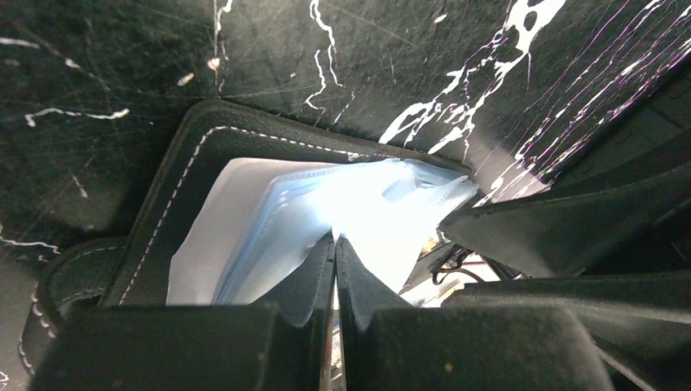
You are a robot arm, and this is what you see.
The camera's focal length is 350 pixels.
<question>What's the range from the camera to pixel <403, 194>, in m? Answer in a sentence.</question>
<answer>I'd say 0.143m.</answer>
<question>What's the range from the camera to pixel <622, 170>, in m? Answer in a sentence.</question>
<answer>I'd say 0.153m.</answer>
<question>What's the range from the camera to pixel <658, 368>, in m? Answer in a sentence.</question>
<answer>I'd say 0.125m.</answer>
